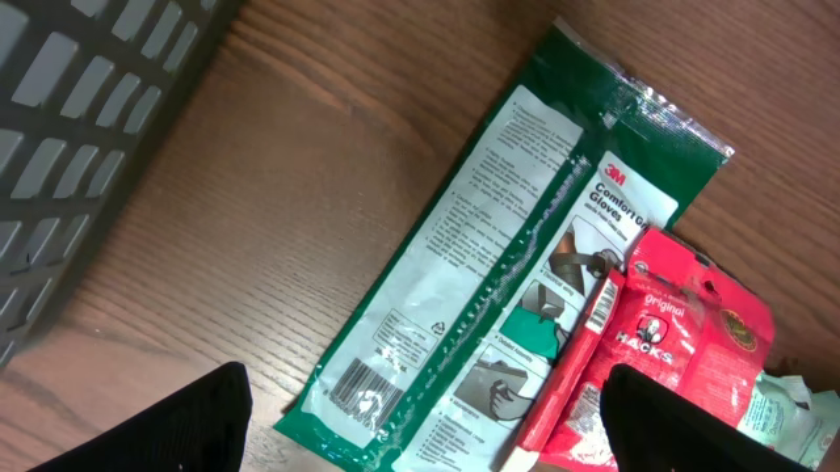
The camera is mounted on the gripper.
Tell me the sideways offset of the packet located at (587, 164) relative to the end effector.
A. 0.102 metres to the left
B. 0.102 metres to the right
B.
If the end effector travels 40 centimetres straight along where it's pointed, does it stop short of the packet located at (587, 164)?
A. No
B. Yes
A.
